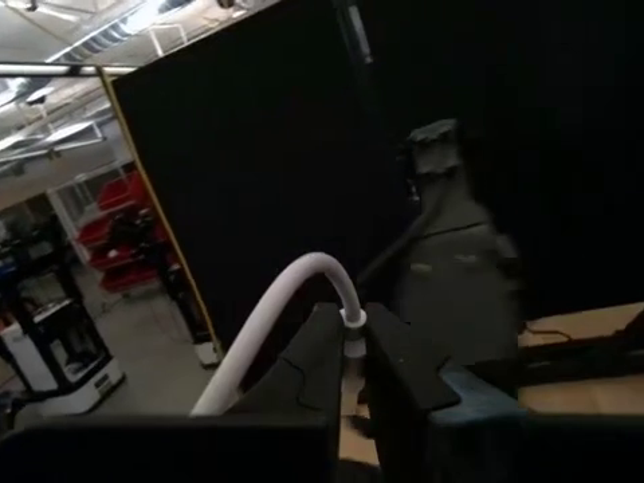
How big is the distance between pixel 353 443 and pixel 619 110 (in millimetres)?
803

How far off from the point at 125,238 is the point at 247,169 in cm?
173.1

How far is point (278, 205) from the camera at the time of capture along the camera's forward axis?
4.059 ft

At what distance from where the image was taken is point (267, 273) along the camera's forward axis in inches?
51.44

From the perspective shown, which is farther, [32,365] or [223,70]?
[32,365]

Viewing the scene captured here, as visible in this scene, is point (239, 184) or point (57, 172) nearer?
point (239, 184)

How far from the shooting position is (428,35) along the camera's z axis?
0.997 meters

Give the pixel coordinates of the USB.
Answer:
(275, 311)

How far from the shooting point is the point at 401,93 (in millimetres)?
1043

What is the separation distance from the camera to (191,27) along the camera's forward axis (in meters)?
3.948

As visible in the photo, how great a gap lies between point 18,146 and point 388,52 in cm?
514.2

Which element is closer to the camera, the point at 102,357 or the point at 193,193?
the point at 193,193

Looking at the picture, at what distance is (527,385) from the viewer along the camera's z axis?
67.1 centimetres

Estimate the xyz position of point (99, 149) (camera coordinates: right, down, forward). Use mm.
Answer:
(-2592, -1071, 4962)

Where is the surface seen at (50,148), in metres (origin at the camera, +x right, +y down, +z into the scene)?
(-3.081, -1.057, 4.790)

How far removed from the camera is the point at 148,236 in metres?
2.672

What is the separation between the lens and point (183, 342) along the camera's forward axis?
11.585 ft

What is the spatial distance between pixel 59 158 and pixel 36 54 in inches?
53.01
